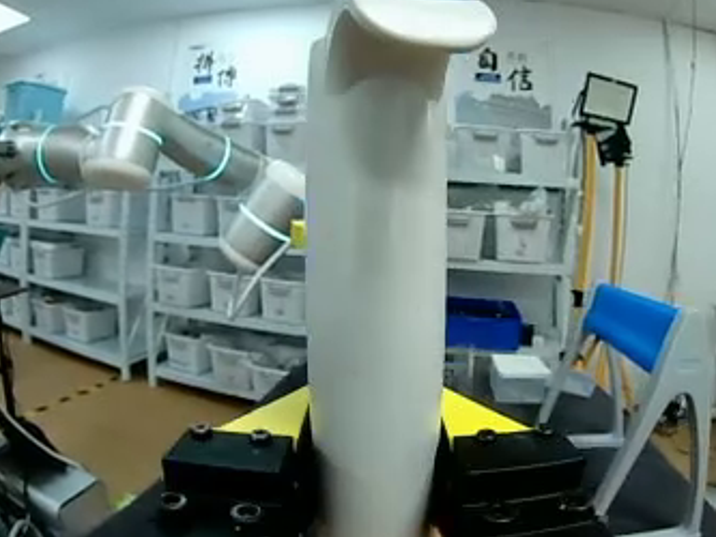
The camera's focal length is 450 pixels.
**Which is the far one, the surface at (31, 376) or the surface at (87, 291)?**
surface at (87, 291)

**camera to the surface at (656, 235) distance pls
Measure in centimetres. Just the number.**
238

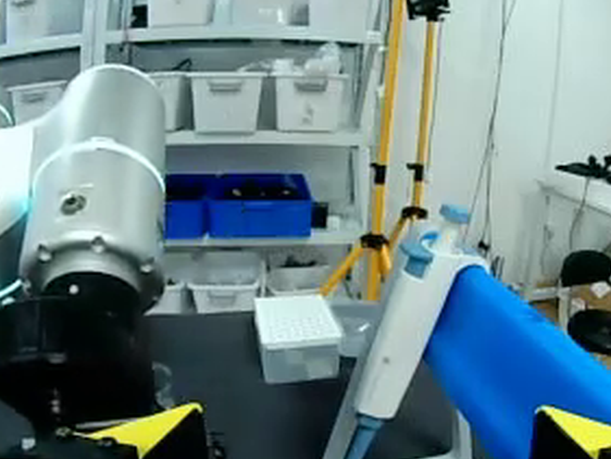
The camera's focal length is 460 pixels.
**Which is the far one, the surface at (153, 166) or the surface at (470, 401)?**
surface at (153, 166)

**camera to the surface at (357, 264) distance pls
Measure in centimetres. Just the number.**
218

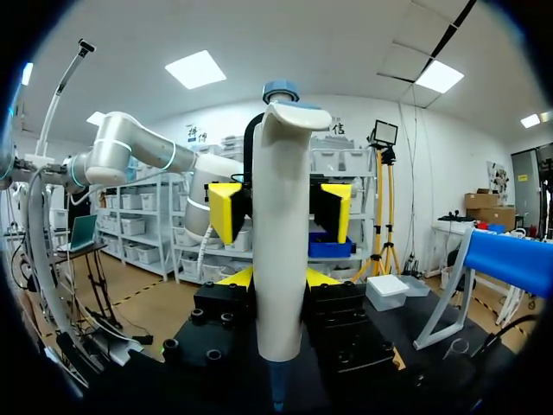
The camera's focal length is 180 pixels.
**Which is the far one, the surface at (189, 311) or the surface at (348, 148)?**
surface at (348, 148)

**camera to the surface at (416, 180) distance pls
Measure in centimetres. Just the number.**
209

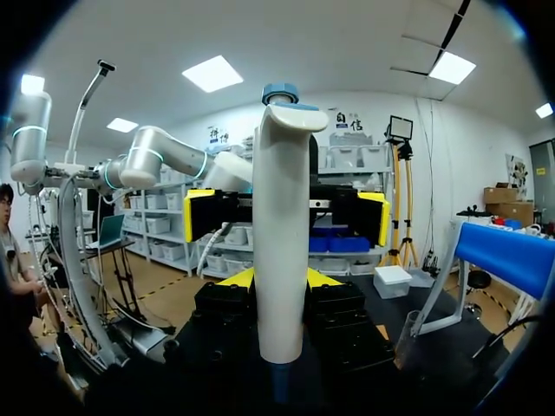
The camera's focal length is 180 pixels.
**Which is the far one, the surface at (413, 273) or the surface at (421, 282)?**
surface at (413, 273)

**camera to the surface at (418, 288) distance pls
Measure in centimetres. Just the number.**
45

